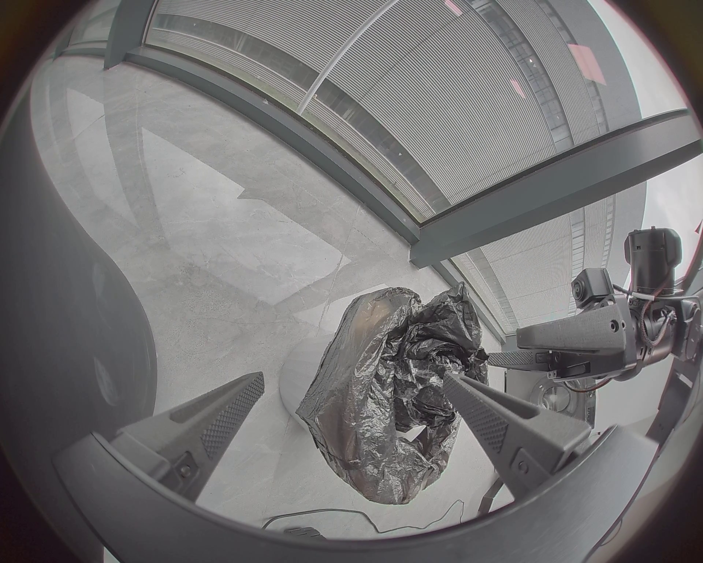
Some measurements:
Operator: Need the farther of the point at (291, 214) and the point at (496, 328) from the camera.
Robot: The point at (496, 328)
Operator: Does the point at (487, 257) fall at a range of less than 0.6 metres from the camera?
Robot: No
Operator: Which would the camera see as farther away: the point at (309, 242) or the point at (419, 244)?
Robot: The point at (419, 244)
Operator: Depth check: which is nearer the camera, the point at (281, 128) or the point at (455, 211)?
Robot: The point at (281, 128)
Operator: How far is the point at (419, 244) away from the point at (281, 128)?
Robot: Approximately 0.556 metres
